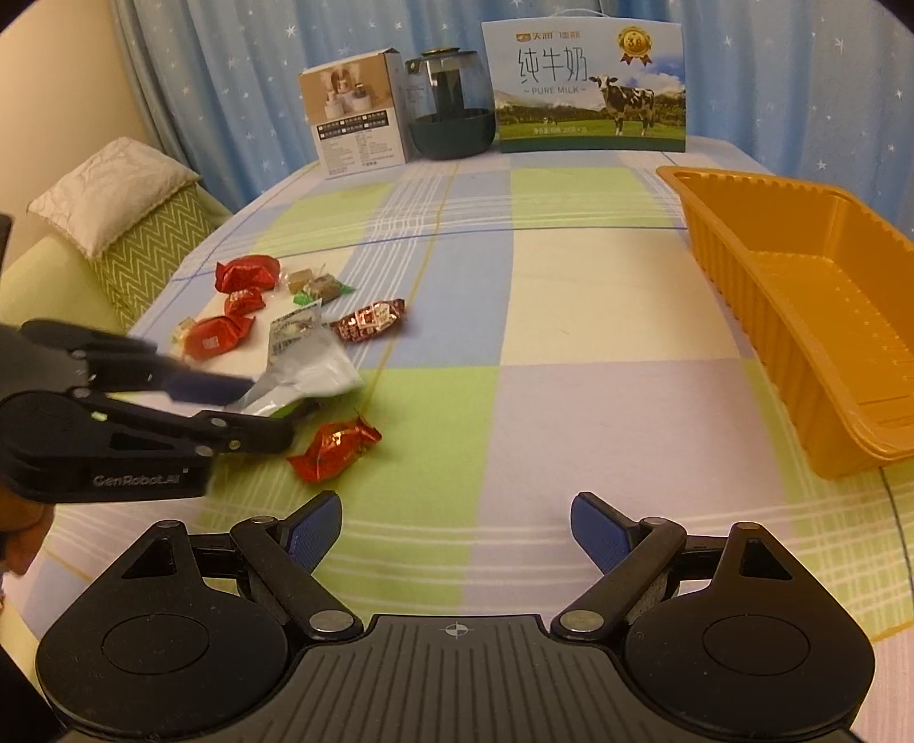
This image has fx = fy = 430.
- Which way does the orange tray seen at (814, 274) have to go in the picture to reach the red candy wrapper seen at (337, 444)? Up or down?
- down
- With the orange tray seen at (814, 274) as the reference, is the red candy wrapper seen at (337, 444) to its left or right in the image?
- left
- Does the red candy wrapper seen at (337, 444) come in wider than 10 mm? True or false?
- true
